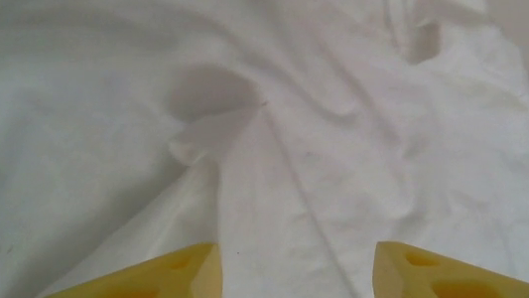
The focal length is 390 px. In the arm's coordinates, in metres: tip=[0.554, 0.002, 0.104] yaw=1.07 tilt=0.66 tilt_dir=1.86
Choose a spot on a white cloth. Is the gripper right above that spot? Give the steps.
White cloth: pixel (287, 37)
Where the gripper would land: (210, 203)
Error right in the image ≈ 0.035 m
Error up in the image ≈ 0.070 m
Image right, in the arm's axes = (cos(yaw), sin(yaw)) = (cos(1.07), sin(1.07)) = (0.480, 0.877)
Image up, in the arm's axes = (-sin(yaw), cos(yaw)) = (-0.877, 0.480)
Move = error right × image right + error up × image up = 0.035 × (0.480, 0.877) + 0.070 × (-0.877, 0.480) = (-0.045, 0.064) m
Target = tip + move = (0.554, 0.002) + (-0.045, 0.064) = (0.509, 0.066) m
Length of the move = √((-0.045)² + 0.064²) = 0.078 m
Lined up (within 0.02 m)? 0.078 ≥ 0.02, so no
